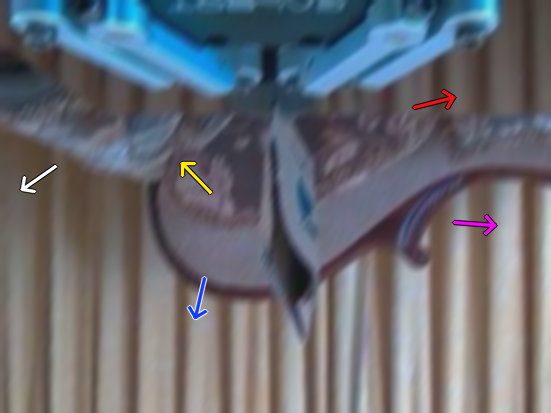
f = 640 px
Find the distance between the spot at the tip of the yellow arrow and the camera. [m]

Its depth is about 1.67 m.

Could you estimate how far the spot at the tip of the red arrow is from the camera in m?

0.65 m from the camera.

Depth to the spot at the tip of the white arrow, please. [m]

Approximately 2.60 m.

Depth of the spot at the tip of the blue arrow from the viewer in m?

Looks like 2.47 m.

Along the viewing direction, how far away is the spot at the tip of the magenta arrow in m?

2.35 m or so.

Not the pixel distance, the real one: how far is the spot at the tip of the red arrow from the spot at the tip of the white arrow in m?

About 2.28 m, straight-line.

